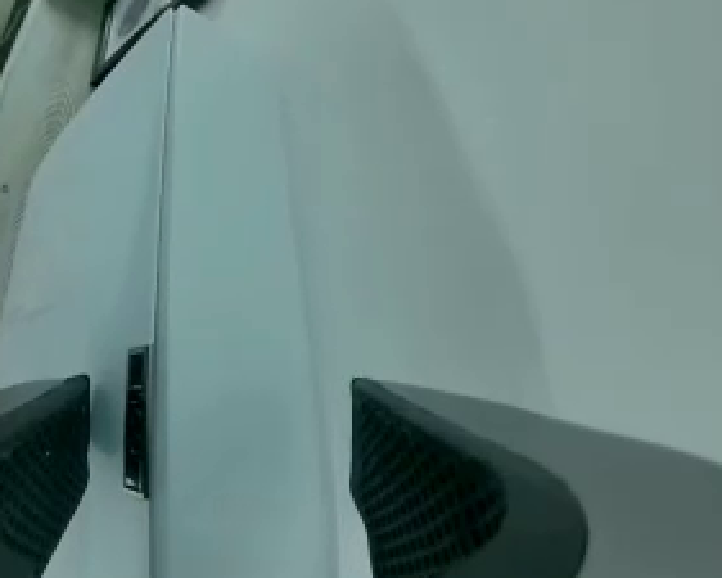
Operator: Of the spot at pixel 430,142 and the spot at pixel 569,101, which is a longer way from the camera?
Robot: The spot at pixel 430,142.
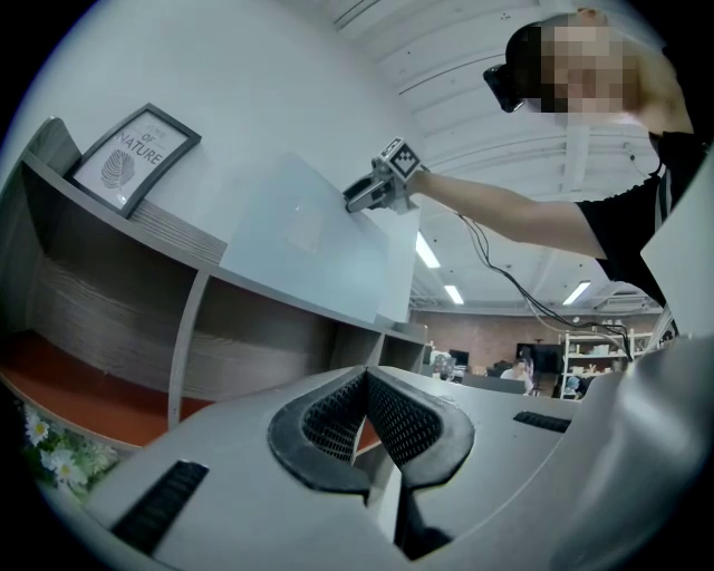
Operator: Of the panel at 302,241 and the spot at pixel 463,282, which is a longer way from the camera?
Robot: The spot at pixel 463,282.
